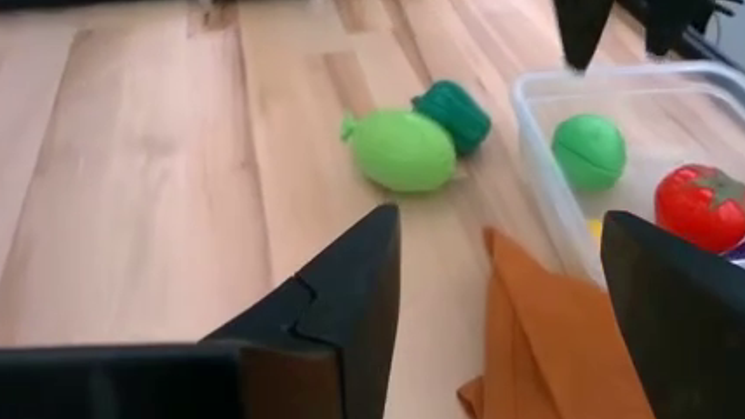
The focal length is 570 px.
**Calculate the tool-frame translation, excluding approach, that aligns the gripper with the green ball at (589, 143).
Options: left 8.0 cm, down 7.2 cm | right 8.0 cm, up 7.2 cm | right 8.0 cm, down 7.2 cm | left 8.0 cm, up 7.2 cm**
right 8.0 cm, down 7.2 cm

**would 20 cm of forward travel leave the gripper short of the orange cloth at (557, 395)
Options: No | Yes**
No

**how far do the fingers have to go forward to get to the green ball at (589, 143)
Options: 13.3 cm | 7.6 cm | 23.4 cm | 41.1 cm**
23.4 cm

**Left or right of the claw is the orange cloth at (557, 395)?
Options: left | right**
right

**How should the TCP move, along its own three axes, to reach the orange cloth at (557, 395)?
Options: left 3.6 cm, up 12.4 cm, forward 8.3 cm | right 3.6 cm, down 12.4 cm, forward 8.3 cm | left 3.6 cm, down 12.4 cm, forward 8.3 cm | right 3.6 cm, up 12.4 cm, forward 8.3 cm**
right 3.6 cm, down 12.4 cm, forward 8.3 cm

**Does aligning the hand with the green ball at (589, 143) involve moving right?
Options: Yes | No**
Yes

